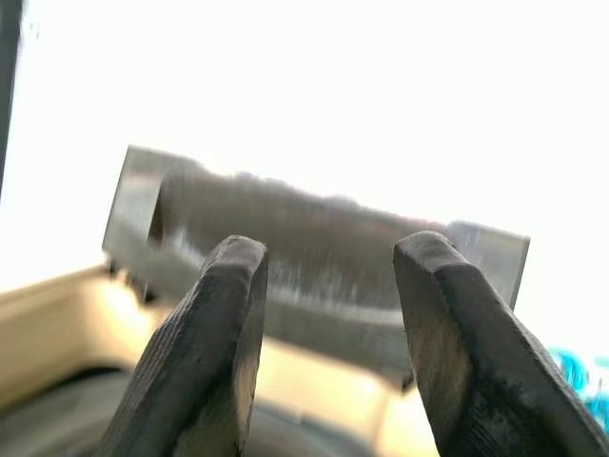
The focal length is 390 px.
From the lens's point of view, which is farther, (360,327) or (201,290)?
(360,327)

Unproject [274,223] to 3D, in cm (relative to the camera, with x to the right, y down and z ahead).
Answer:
(-3.1, -0.1, 40.0)

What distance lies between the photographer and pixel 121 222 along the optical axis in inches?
17.15

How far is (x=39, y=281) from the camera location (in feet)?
1.229

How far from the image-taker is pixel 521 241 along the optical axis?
33.5 cm

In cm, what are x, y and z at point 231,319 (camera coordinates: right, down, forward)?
(-1.2, 1.5, 6.2)

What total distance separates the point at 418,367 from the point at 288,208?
31.8cm

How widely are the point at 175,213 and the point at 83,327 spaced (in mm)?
158

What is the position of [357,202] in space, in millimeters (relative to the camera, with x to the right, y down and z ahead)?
(52, -22, 383)

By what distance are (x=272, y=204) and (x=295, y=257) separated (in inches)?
2.35

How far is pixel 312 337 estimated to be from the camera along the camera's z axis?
0.390 meters

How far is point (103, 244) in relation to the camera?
44.2 cm

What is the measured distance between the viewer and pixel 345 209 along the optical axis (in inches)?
15.17

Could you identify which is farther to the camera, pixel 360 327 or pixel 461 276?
pixel 360 327

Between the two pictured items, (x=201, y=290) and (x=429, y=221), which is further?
(x=429, y=221)

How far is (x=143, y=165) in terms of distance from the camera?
0.432m

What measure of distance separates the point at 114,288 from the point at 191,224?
0.391 feet

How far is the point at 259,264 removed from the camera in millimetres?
82

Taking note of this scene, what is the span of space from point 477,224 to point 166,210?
0.316 meters

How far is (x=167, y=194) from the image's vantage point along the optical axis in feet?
1.395
